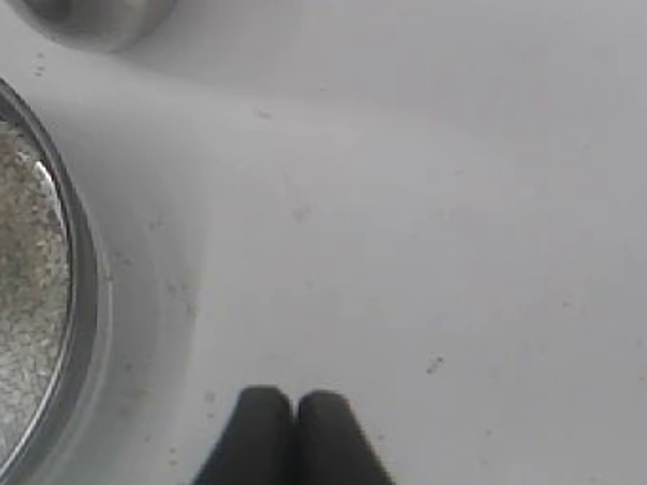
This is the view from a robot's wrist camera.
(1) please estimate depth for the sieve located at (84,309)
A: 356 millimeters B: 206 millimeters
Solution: A
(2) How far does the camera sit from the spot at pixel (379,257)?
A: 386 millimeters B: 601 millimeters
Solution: A
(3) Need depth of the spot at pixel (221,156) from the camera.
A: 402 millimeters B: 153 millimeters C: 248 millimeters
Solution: A
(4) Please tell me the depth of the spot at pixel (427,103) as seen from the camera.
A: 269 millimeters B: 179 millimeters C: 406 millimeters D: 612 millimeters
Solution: C
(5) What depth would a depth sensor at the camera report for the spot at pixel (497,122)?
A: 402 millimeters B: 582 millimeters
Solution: A
